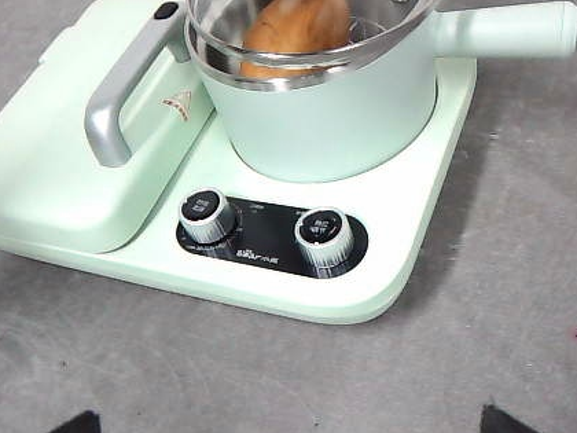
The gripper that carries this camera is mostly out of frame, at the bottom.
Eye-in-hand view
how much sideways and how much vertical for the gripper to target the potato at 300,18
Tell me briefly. Slide 0.2 inches to the right and 3.3 inches up.
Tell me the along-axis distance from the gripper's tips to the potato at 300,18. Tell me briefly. 12.0 inches.
